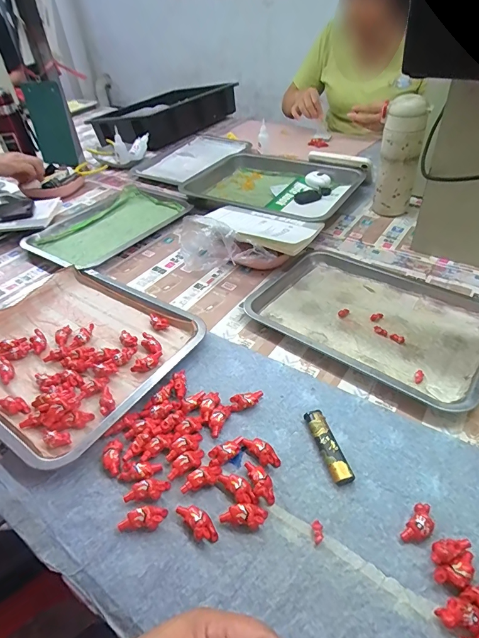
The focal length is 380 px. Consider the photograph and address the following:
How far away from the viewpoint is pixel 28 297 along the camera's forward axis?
0.604 metres

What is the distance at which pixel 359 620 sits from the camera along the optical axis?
0.285m

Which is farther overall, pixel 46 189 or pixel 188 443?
pixel 46 189

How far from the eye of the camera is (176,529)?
341mm

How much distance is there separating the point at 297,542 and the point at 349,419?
5.56 inches

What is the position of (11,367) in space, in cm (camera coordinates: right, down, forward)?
(-30.1, 6.3, 49.6)

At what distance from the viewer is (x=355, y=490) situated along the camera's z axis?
35.7 centimetres

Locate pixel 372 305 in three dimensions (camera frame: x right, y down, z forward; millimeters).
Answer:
(195, -20, 551)

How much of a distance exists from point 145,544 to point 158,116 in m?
1.193

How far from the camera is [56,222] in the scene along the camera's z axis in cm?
78.5

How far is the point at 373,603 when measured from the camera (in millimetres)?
292

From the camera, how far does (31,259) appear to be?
0.714m

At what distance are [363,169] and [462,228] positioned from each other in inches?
11.38

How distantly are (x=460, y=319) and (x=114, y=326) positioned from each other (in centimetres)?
48.7

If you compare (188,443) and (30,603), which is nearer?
(188,443)

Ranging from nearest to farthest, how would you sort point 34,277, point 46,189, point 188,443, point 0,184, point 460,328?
point 188,443 < point 460,328 < point 34,277 < point 46,189 < point 0,184

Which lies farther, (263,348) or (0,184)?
(0,184)

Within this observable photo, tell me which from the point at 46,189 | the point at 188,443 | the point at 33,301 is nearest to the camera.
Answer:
the point at 188,443

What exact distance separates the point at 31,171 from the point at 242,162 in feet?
1.738

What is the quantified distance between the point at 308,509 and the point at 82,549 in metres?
0.205

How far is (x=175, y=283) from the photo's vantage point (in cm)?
63.3

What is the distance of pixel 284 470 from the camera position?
37.7 cm

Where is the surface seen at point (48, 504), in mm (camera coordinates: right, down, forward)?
(-184, 180, 364)
